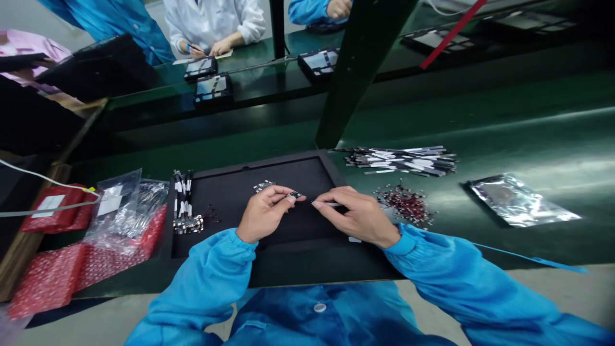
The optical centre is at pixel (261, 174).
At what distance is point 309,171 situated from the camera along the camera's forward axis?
372 mm

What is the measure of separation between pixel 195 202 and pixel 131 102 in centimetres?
86.7

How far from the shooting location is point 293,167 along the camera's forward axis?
1.258 feet

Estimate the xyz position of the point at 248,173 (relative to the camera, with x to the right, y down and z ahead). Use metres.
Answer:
(-0.035, -0.004, 0.397)

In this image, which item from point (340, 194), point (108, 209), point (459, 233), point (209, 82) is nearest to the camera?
point (340, 194)

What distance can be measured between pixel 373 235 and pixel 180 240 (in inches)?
14.42

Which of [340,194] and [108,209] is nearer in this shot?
[340,194]

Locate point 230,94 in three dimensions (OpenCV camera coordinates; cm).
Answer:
(-12.4, -42.6, 60.6)

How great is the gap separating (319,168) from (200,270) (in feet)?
1.134

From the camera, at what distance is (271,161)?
0.383 metres

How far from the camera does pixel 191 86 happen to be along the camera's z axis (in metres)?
0.739

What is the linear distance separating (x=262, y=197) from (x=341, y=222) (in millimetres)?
128

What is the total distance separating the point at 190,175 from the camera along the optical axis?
40.7cm

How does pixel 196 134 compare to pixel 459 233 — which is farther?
pixel 196 134

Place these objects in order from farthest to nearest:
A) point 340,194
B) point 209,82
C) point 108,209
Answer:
point 209,82
point 108,209
point 340,194

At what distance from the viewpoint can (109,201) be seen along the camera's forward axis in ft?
1.385

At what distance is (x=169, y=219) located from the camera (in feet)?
1.156

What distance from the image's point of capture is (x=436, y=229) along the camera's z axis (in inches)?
11.08

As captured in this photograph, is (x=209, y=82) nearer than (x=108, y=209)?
No

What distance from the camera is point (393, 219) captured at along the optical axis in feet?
0.992

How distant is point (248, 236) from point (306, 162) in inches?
10.25

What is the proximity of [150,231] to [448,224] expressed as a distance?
2.028 feet

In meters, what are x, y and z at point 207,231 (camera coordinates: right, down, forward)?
(-0.120, 0.168, 0.333)
